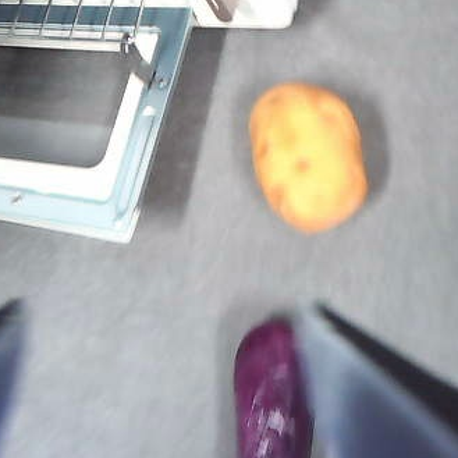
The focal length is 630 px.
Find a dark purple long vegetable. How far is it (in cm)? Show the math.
Location: (270, 407)
Endpoints: (239, 425), (311, 424)
Size in the image = sqrt((311 - 239)^2 + (425 - 424)^2) = 72 px
Real size: about 3.8 cm
Distance = focal length * real size / size in the image = 630 * 3.8 / 72 = 33.2 cm
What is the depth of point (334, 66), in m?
0.42
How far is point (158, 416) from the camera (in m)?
0.38
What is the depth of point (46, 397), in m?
0.41
